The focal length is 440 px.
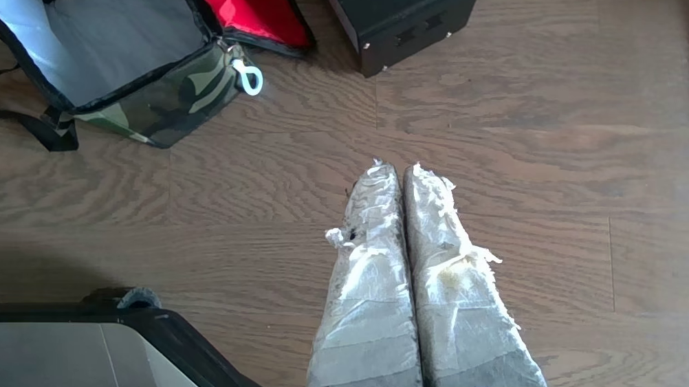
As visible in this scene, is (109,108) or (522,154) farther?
(522,154)

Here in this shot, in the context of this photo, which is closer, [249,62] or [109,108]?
[109,108]

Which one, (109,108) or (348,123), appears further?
(348,123)

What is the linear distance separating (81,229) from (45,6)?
0.338 m

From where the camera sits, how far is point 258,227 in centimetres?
63.6

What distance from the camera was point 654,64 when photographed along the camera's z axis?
2.013ft

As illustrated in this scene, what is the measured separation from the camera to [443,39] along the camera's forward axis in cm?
64.8

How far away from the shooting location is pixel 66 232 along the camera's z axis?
66.0cm

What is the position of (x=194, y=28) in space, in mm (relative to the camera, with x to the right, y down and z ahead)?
(-222, -244, 671)

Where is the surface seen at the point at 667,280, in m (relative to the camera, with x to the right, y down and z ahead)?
(0.436, 0.118, 0.580)

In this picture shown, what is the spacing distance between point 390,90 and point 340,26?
122 mm

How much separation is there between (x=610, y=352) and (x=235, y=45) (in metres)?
0.629

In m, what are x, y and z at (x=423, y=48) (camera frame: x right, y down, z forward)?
(0.109, -0.202, 0.625)

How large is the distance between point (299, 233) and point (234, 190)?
4.46 inches

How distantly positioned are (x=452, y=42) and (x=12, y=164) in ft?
2.218

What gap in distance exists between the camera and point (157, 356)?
393mm

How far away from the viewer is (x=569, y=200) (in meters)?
0.601

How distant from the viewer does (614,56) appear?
621 millimetres

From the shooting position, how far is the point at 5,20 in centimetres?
53.3

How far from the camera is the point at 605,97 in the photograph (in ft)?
2.016

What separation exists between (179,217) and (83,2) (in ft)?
1.191
